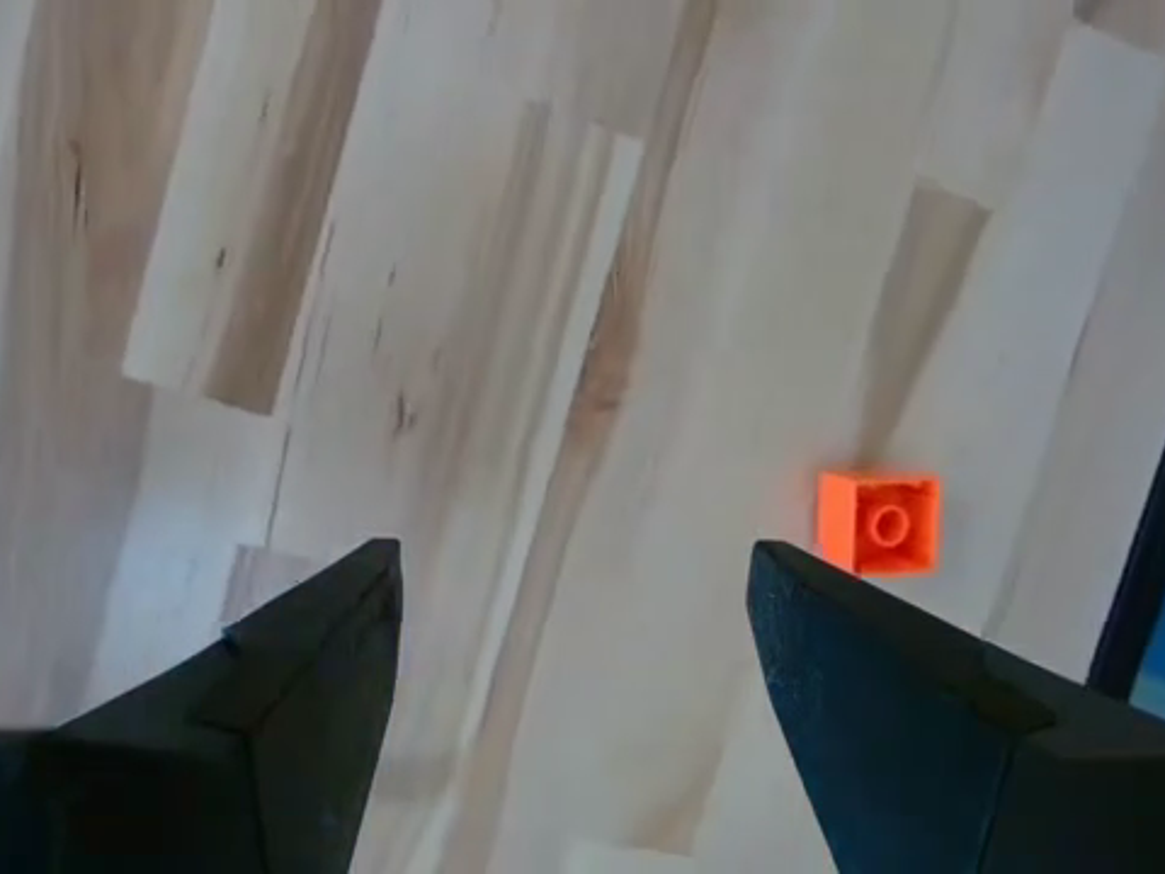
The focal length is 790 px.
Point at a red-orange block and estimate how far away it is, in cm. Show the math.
Location: (882, 508)
Endpoints: (819, 524), (938, 524)
Size in pixels = 938 − 819 = 119 px
Physical size ≈ 3.7 cm
Depth = focal length × physical size ÷ size in pixels = 790 × 3.7 ÷ 119 = 24.6 cm
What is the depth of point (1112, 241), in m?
0.283
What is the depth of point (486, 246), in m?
0.243
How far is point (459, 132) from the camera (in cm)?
23.7
